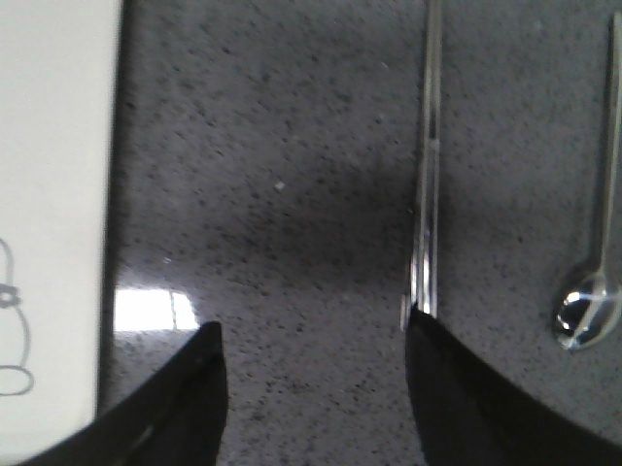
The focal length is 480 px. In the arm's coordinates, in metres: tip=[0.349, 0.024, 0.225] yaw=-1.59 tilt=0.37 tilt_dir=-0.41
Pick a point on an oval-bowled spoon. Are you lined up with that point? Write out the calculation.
Oval-bowled spoon: at (592, 282)
Going straight down, the gripper lands at: (283, 285)
Gap right in the image ≈ 0.165 m
Gap up in the image ≈ -0.007 m
Image right, in the arm's axes = (cos(yaw), sin(yaw)) = (cos(-1.59), sin(-1.59)) = (-0.019, -1.000)
Image up, in the arm's axes = (-sin(yaw), cos(yaw)) = (1.000, -0.019)
Move = gap right * image right + gap up * image up = 0.165 * (-0.019, -1.000) + (-0.007) * (1.000, -0.019) = (-0.010, -0.165) m
New position = tip + move = (0.349, 0.024) + (-0.010, -0.165) = (0.339, -0.141) m
Length of the move = sqrt((-0.010)^2 + (-0.165)^2) = 0.165 m
Lined up (within 0.02 m)? 0.165 >= 0.02, so no
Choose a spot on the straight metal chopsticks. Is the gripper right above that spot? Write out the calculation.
Straight metal chopsticks: at (428, 165)
Going straight down, the gripper lands at: (283, 285)
Gap right in the image ≈ 0.074 m
Gap up in the image ≈ 0.056 m
Image right, in the arm's axes = (cos(yaw), sin(yaw)) = (cos(-1.59), sin(-1.59)) = (-0.019, -1.000)
Image up, in the arm's axes = (-sin(yaw), cos(yaw)) = (1.000, -0.019)
Move = gap right * image right + gap up * image up = 0.074 * (-0.019, -1.000) + 0.056 * (1.000, -0.019) = (0.055, -0.075) m
New position = tip + move = (0.349, 0.024) + (0.055, -0.075) = (0.404, -0.051) m
Length of the move = sqrt(0.055^2 + (-0.075)^2) = 0.093 m
Lined up (within 0.02 m)? 0.093 >= 0.02, so no
